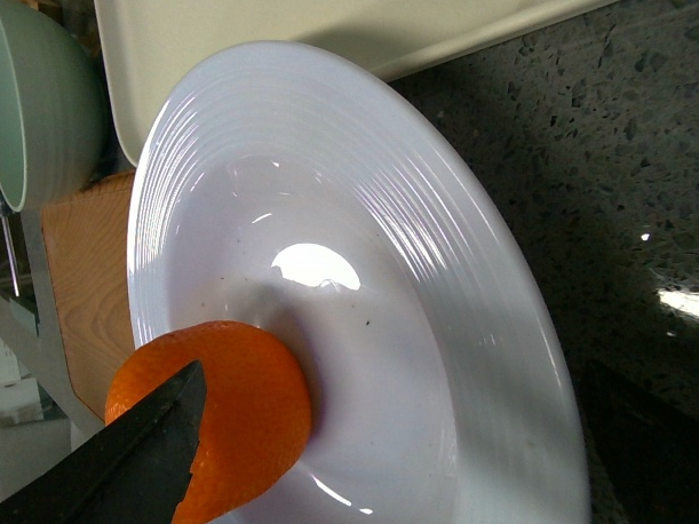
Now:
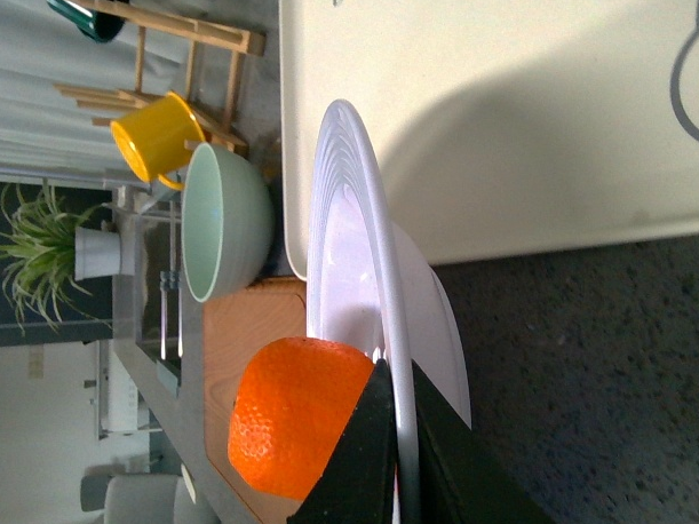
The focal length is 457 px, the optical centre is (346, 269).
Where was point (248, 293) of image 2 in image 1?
[86, 198]
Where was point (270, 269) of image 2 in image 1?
[109, 167]
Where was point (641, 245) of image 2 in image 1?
[526, 47]
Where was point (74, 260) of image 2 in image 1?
out of view
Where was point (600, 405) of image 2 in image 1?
hidden
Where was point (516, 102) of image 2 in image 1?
out of view
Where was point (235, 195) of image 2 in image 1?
[32, 59]
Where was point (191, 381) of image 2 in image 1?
[49, 315]
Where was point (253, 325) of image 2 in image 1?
[96, 237]
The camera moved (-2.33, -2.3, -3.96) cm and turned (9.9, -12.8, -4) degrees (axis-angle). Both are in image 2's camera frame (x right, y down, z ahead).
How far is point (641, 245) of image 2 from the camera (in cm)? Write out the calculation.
In image 1: (526, 47)
Lens distortion: small
Without the rotation = (526, 47) rotated by (-9.9, 12.8, 4) degrees = (654, 134)
Shift in y = 134 - 245 = -111 px
Pixels from centre = 134 - 269 = -135 px
Depth = (focal length * move down - pixels from centre * move ahead) / shift = (457 * (-2.3) - (-135) * (-3.96)) / (-111) = (-1051.1 - 534.6) / (-111) = -1585.7 / (-111) = 14.3 cm
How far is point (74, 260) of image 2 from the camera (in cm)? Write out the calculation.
In image 1: out of view, so can't triangulate
Depth by eye ~ 156.4 cm
